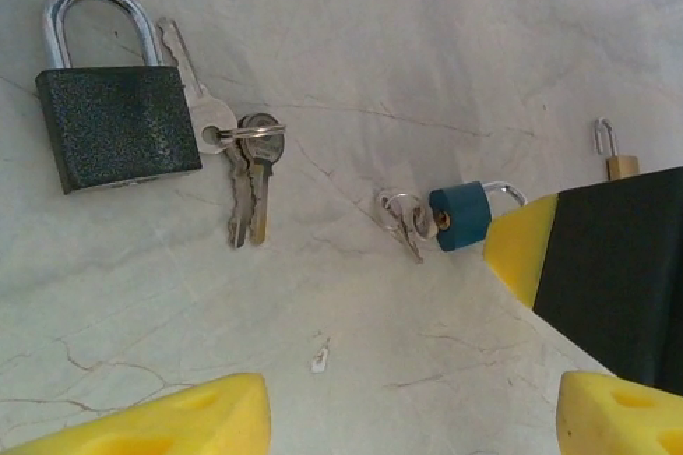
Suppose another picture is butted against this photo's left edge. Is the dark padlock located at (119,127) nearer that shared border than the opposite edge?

yes

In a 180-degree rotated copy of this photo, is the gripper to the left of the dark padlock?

yes

